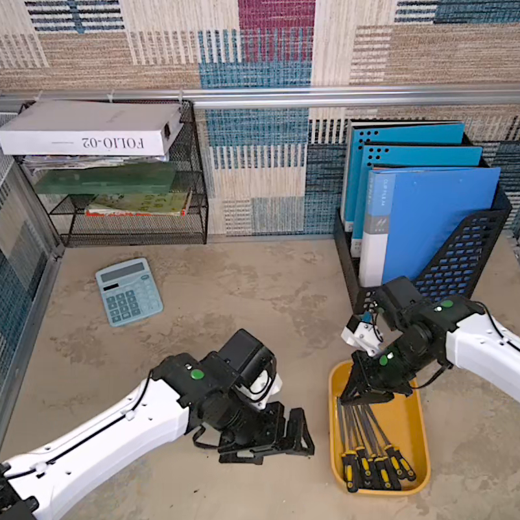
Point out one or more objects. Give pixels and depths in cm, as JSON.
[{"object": "black wire desk shelf", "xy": [117, 173], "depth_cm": 102.1}, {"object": "green book on shelf", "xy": [142, 178], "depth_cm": 105.6}, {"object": "white folio box", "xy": [109, 126], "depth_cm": 83.9}]
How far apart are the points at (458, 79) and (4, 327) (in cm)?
106.2
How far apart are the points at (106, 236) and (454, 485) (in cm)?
95.7
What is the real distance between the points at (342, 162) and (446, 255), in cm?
31.7
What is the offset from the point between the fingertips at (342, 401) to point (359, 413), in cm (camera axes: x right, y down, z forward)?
4.8, 5.0, 11.2
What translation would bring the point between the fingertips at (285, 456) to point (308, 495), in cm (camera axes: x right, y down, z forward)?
4.1, 9.5, 8.3
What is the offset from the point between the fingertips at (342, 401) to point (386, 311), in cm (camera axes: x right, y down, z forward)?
5.1, -15.5, -9.5
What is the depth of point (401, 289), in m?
0.709
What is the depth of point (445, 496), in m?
0.848
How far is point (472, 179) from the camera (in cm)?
91.9
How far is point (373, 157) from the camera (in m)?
0.976
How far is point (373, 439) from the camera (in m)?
0.901
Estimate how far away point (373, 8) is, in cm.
84.8
